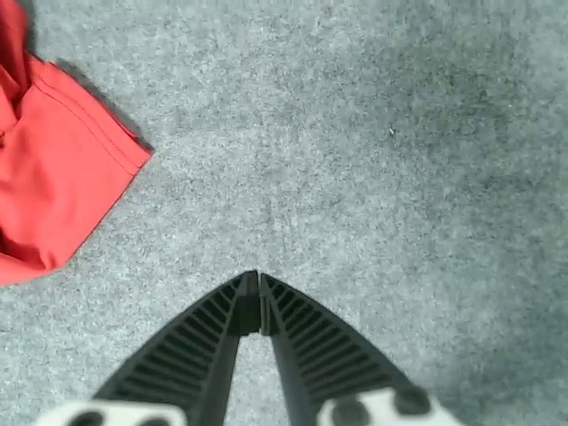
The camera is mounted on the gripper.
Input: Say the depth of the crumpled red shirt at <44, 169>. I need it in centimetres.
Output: 27.2 centimeters
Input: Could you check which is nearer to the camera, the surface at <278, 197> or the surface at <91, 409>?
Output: The surface at <91, 409>
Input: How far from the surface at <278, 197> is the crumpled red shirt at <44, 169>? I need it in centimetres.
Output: 16.0 centimeters
